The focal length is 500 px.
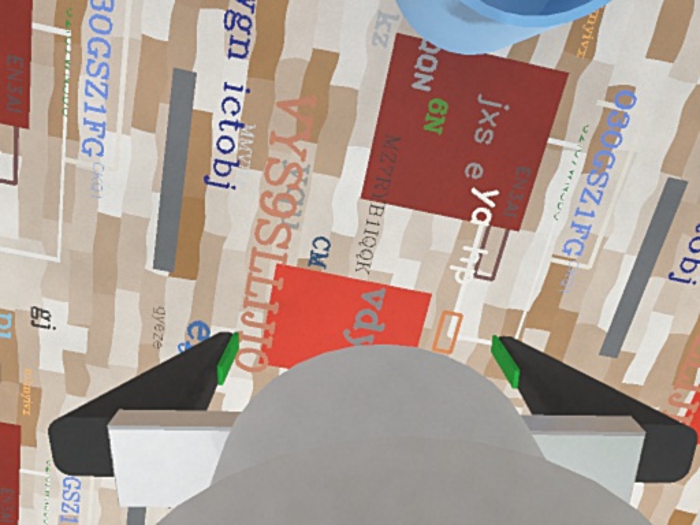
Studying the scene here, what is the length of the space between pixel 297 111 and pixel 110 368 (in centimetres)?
16.4

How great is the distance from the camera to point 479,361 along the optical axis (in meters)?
0.264

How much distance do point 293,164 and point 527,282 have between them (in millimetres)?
129

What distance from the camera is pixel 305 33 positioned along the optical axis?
21.8 centimetres

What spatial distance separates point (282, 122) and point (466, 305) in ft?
0.416

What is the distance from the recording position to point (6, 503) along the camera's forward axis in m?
0.287

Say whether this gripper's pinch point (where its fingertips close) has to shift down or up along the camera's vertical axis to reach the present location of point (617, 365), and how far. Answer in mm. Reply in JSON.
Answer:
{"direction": "down", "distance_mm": 31}

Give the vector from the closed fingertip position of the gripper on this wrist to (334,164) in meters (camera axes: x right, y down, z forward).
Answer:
(-0.012, -0.068, 0.087)

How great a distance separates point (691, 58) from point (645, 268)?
0.319 feet

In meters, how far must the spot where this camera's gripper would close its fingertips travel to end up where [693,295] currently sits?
0.201

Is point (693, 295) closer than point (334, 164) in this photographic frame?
No

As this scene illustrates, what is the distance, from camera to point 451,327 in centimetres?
25.8

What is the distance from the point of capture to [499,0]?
0.692 ft

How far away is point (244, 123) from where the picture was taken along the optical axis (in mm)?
228

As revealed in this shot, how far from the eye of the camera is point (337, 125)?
229mm

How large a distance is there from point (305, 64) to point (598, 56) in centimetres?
12.9

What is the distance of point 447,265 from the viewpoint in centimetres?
24.9

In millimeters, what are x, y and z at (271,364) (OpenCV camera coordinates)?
(-41, 53, 263)

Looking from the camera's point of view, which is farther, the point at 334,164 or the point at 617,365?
the point at 617,365

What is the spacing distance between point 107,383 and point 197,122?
14.5 cm

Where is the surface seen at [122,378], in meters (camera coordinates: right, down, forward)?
(-0.120, 0.061, 0.265)

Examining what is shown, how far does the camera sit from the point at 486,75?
223 mm

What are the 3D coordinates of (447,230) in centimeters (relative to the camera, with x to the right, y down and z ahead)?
(4.7, -1.6, 24.3)

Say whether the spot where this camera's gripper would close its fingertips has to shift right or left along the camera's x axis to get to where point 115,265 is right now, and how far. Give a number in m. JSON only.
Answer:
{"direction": "left", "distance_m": 0.120}
